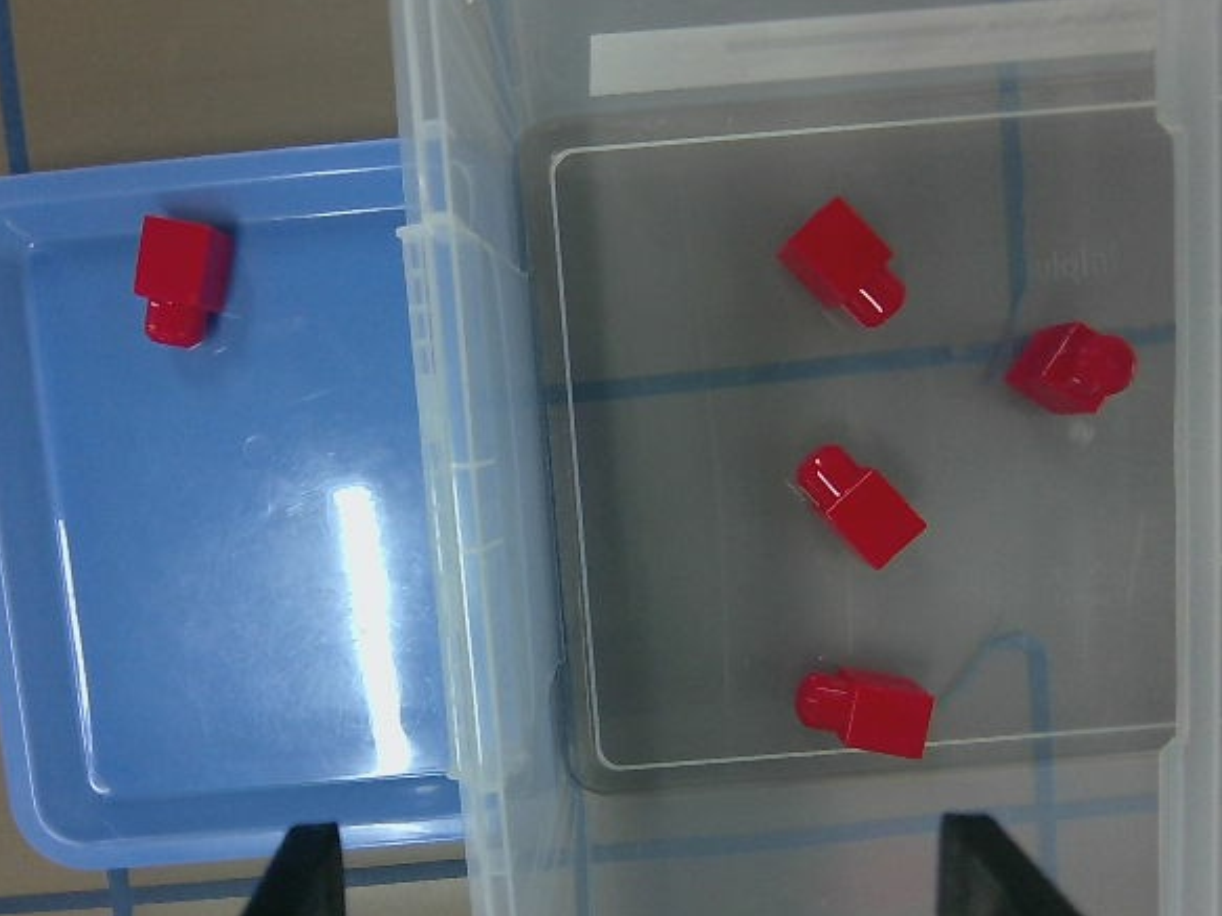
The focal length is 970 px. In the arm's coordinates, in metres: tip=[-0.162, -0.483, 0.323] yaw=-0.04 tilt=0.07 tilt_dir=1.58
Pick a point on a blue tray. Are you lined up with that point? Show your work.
Blue tray: pixel (202, 518)
Where the gripper would land: (592, 577)
Gap right in the image ≈ -0.195 m
Gap up in the image ≈ 0.032 m
Image right, in the arm's axes = (cos(yaw), sin(yaw)) = (cos(-0.04), sin(-0.04)) = (0.999, -0.040)
Image up, in the arm's axes = (-sin(yaw), cos(yaw)) = (0.040, 0.999)
Move = gap right * image right + gap up * image up = -0.195 * (0.999, -0.040) + 0.032 * (0.040, 0.999) = (-0.194, 0.040) m
New position = tip + move = (-0.162, -0.483) + (-0.194, 0.040) = (-0.356, -0.443) m
Length of the move = sqrt((-0.194)^2 + 0.040^2) = 0.198 m
Lined up (within 0.02 m)? 0.198 >= 0.02, so no
